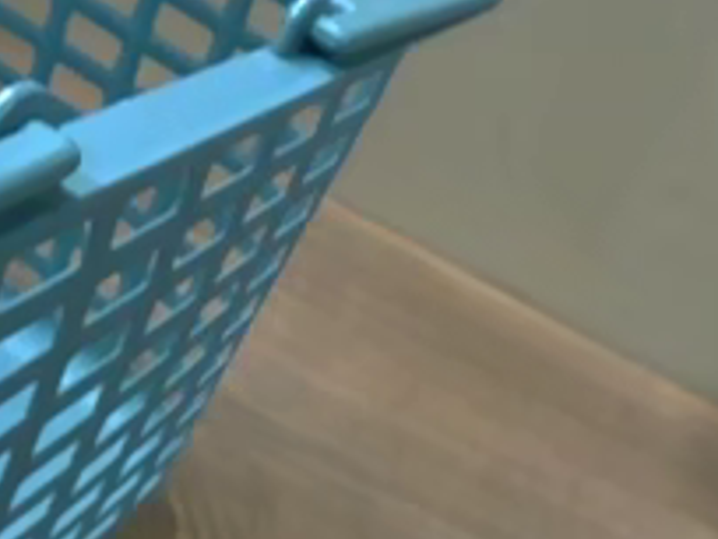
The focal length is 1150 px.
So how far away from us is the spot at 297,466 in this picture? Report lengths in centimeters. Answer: 55.4 centimeters
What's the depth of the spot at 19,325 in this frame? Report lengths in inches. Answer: 9.0 inches
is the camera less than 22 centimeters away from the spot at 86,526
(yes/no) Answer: no
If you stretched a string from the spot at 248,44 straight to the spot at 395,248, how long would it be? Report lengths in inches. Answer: 13.0 inches
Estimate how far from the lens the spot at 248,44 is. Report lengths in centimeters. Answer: 44.2 centimeters
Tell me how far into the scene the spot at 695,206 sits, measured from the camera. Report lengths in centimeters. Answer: 70.1 centimeters
